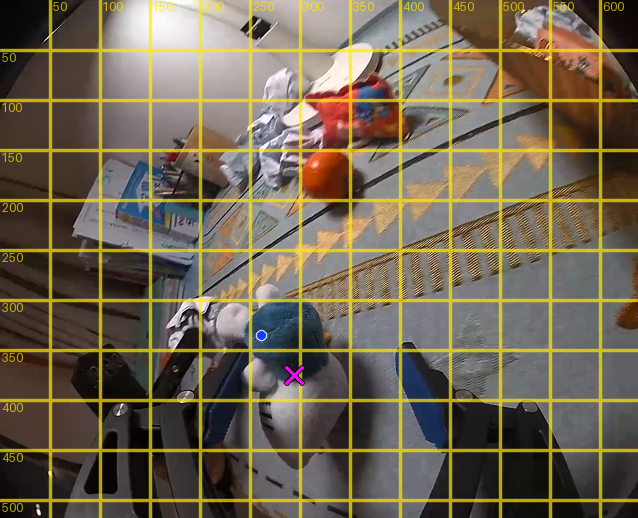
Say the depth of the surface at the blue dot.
~10.7 centimeters
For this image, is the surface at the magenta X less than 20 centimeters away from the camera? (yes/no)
yes
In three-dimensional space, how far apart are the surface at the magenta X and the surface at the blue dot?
~2.4 centimeters
